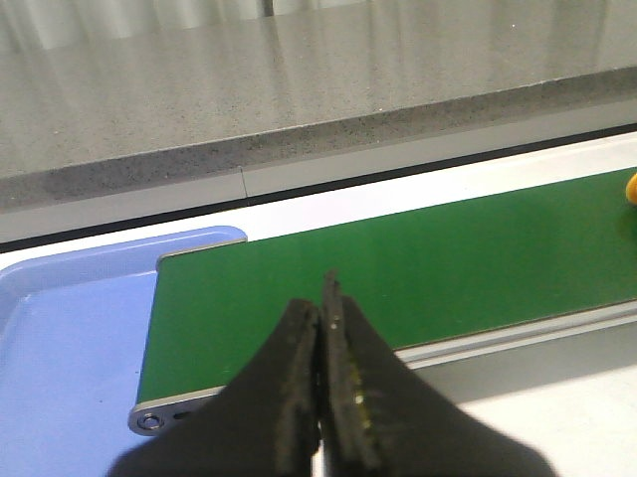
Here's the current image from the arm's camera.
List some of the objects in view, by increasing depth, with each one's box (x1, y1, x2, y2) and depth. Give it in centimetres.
- green board: [137, 170, 637, 402]; 37.2 cm
- blue tray: [0, 227, 245, 477]; 46.3 cm

